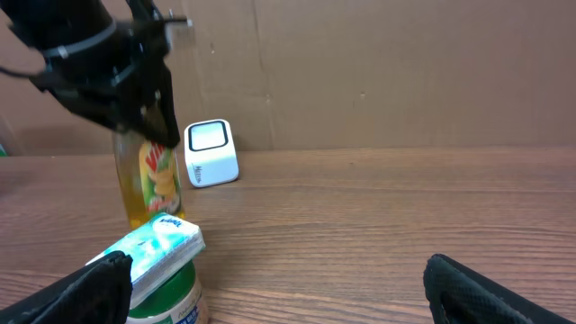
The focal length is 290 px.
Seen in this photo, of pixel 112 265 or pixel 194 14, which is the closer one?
pixel 112 265

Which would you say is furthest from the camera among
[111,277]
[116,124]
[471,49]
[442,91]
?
[442,91]

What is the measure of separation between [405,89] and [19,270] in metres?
0.666

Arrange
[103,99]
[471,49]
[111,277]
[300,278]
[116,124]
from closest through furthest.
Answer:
[111,277] → [103,99] → [116,124] → [300,278] → [471,49]

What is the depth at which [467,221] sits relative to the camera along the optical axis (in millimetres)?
377

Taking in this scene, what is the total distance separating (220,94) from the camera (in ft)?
2.076

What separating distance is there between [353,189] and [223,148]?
9.40 inches

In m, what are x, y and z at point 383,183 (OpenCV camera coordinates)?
(0.164, 0.037, 0.485)

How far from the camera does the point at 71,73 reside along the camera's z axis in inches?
8.41

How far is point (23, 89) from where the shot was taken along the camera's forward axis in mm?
740

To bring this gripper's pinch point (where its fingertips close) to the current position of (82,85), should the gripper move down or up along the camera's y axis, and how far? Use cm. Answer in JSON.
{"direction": "up", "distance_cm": 9.1}

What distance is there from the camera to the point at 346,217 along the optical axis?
413 millimetres

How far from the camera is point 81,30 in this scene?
202 mm

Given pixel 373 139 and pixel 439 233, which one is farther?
pixel 373 139

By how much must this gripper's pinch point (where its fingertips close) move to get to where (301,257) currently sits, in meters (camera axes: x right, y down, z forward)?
(0.020, 0.082, 0.256)

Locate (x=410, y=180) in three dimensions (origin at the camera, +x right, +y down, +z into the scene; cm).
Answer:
(20.9, 3.3, 48.5)

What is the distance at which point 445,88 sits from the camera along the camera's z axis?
0.540 m

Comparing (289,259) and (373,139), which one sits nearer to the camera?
(289,259)

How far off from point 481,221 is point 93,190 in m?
0.664

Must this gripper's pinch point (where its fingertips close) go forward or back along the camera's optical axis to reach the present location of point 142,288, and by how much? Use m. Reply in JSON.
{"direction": "forward", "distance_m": 0.112}

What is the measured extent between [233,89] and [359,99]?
0.263 m

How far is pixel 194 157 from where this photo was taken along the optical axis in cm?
51.6

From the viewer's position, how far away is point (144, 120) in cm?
24.6

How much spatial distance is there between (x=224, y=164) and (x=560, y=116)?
612 mm

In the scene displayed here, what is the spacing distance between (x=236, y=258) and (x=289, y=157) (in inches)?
11.66

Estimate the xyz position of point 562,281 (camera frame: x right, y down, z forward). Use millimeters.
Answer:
(273, 119, 286)

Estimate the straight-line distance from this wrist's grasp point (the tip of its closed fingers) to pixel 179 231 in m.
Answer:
0.170
